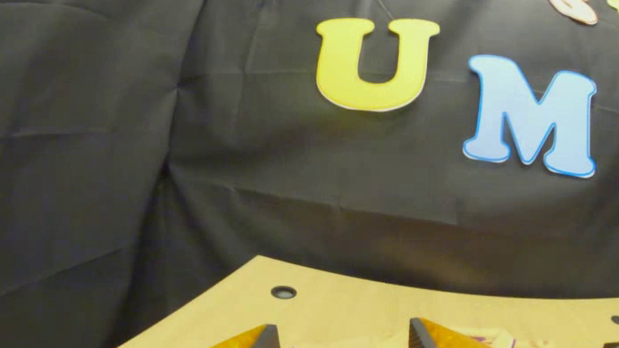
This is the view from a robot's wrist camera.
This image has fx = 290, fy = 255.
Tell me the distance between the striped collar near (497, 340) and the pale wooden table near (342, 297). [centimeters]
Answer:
Estimated: 35.4 cm.
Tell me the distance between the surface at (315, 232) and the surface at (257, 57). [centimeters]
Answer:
Estimated: 63.1 cm.
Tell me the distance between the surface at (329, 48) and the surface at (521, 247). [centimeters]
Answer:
Estimated: 80.7 cm.
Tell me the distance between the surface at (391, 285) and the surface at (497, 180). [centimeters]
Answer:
Estimated: 39.9 cm.
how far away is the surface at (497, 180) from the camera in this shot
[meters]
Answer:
Depth: 0.582 m.
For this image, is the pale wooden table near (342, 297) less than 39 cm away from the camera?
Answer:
No.
